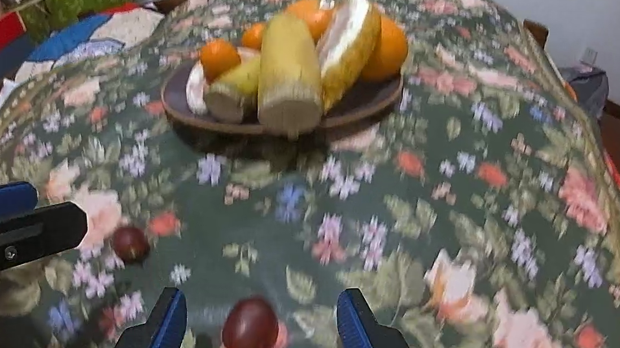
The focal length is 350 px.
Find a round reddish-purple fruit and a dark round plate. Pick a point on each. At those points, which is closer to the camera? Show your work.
Round reddish-purple fruit: at (252, 323), depth ≈ 13.4 cm
Dark round plate: at (374, 99), depth ≈ 23.1 cm
Compare the depths: 13.4 < 23.1
Answer: round reddish-purple fruit
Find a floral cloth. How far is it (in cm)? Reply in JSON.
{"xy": [477, 219], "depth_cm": 16.6}
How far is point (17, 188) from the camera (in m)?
0.15
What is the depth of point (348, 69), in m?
0.20
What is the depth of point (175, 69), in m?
0.30
